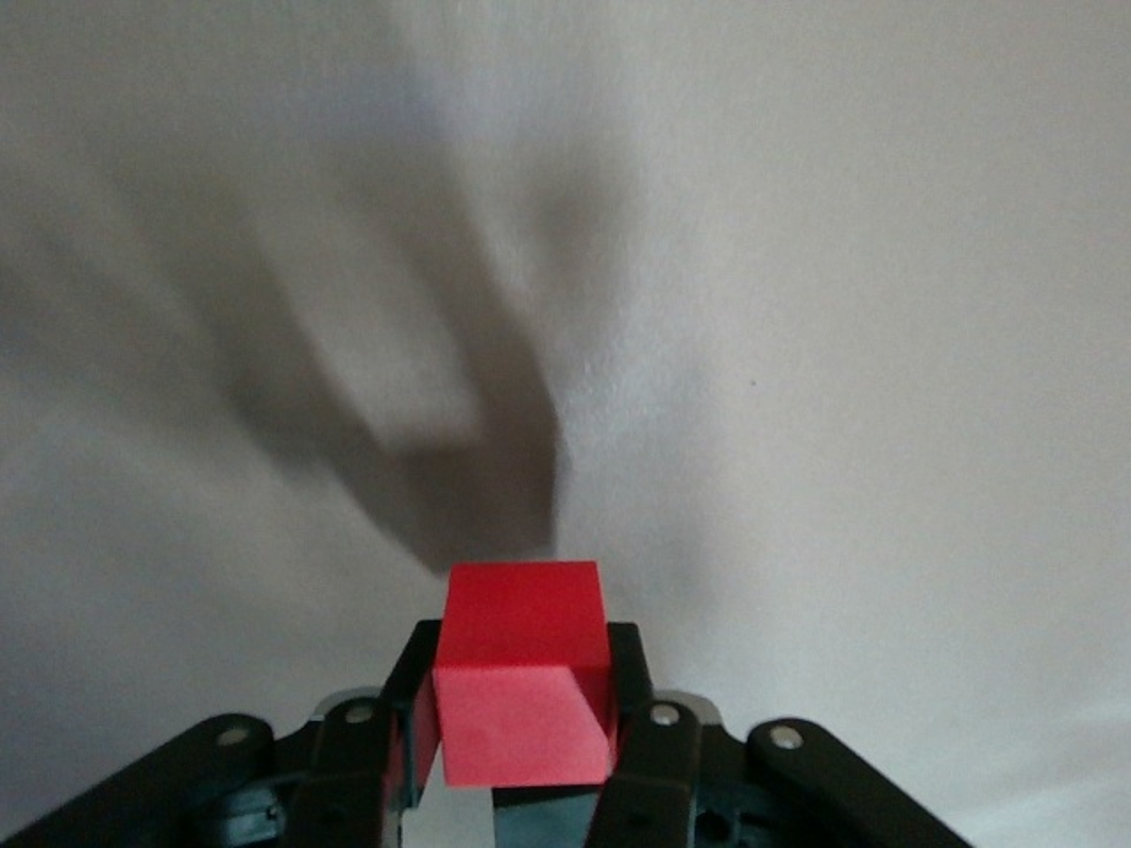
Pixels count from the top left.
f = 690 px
Before the grasp: does the red cube at (520, 672) fit within a 6.3 centimetres grip aperture? (yes/no)
Yes.

What's the z-distance of the red cube at (520, 672) from the camera?
About 13.6 centimetres.

